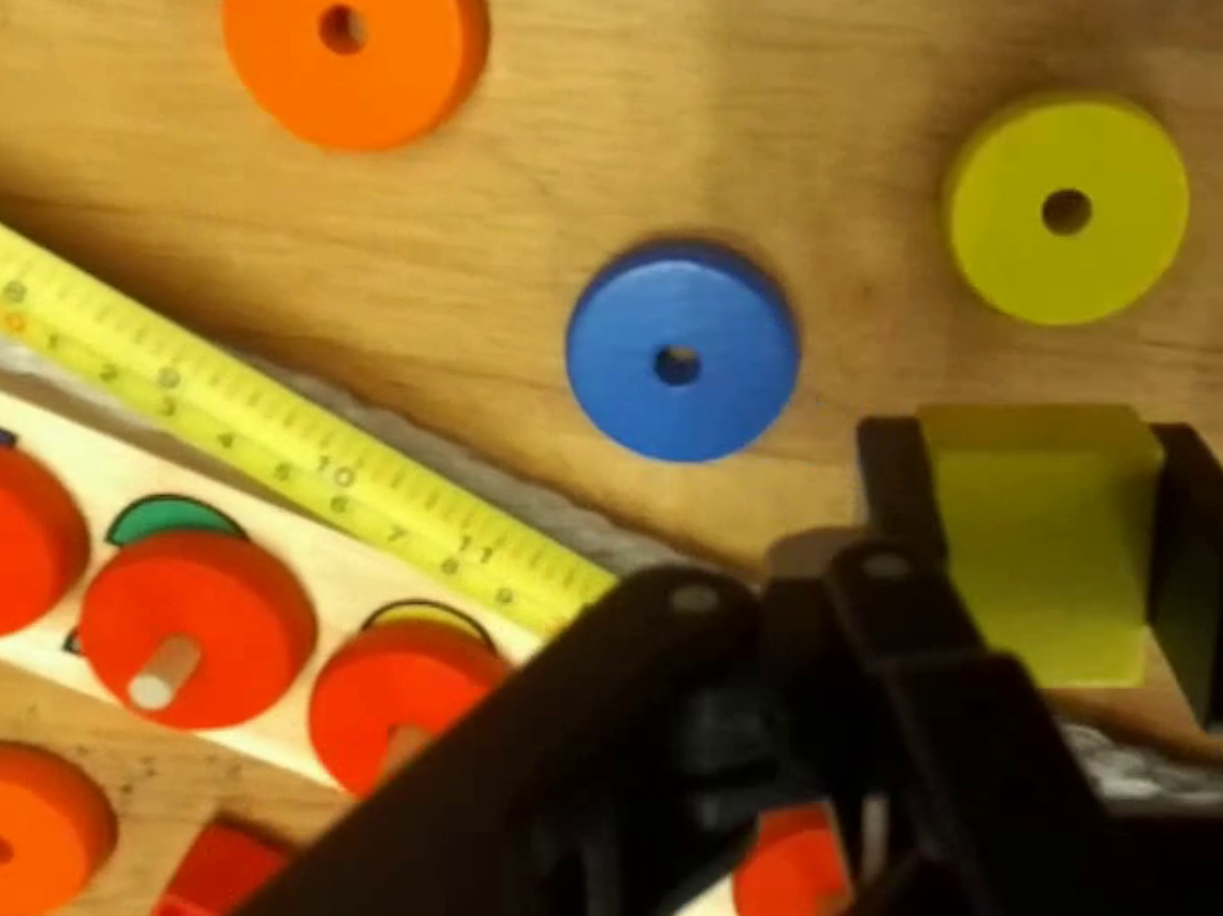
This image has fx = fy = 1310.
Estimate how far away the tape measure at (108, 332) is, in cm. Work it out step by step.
True size ≈ 1.5 cm
Edge pixels: (82, 379), (129, 298)
Size in the image = sqrt((129 - 82)^2 + (379 - 298)^2) = 94 px
Depth = focal length * true size / size in the image = 1310 * 1.5 / 94 = 20.9 cm
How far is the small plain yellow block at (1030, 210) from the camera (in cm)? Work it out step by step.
True size ≈ 3.7 cm
Edge pixels: (945, 210), (1188, 210)
Size in the image = 1188 - 945 = 243 px
Depth = focal length * true size / size in the image = 1310 * 3.7 / 243 = 19.9 cm
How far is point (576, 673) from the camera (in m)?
0.109
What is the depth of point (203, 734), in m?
0.245
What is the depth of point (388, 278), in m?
0.220
